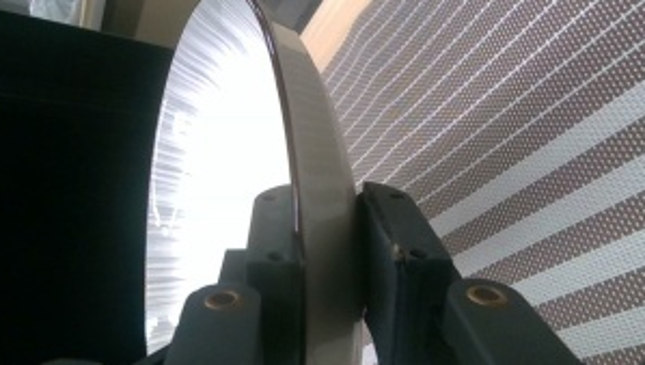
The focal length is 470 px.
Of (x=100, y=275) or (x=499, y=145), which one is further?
(x=100, y=275)

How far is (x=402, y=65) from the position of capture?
0.283 meters

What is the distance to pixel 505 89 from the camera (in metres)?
0.221

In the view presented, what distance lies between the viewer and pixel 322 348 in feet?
0.270

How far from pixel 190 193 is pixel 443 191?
128 millimetres

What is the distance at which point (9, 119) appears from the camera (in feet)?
4.225

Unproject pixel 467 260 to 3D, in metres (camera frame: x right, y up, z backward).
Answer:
(0.069, -0.038, -0.232)

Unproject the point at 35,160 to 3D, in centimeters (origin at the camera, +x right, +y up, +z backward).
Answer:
(-83.9, 6.3, -130.5)

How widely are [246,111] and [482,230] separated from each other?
0.405ft

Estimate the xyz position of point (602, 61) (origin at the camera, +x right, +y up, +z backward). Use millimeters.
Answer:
(105, 46, -185)

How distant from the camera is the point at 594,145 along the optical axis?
18.5 cm

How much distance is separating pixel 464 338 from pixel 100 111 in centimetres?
150.4

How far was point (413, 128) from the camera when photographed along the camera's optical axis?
270mm

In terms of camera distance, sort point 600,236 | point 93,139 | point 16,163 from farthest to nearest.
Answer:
1. point 93,139
2. point 16,163
3. point 600,236

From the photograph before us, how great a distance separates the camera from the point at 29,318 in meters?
1.198

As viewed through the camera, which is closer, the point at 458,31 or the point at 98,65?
the point at 458,31

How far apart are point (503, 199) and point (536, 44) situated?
0.069 metres

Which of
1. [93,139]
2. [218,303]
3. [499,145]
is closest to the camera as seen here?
[218,303]

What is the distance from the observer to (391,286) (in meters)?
0.077

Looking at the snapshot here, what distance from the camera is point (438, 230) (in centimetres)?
24.8

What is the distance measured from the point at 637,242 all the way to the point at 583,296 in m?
0.028

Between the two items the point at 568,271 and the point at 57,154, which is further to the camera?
the point at 57,154

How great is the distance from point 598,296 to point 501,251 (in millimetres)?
44
